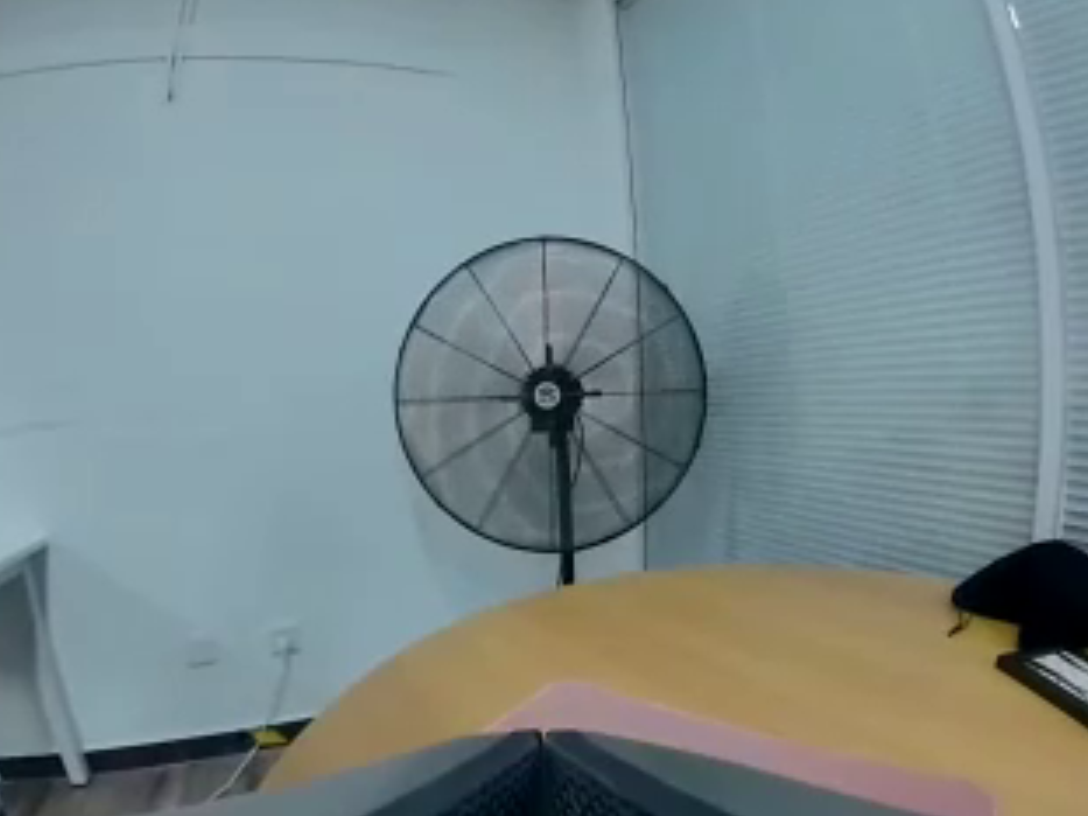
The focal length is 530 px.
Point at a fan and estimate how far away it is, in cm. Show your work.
Location: (550, 369)
Edge pixels: (440, 283), (660, 504)
Apparent size = sqrt((660 - 440)**2 + (504 - 283)**2) = 312 px
Actual size ~ 71.7 cm
Depth = focal length * actual size / apparent size = 530 * 71.7 / 312 = 121.8 cm
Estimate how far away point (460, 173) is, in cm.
140.1
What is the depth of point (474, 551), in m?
1.529
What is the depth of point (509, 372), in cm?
124.7
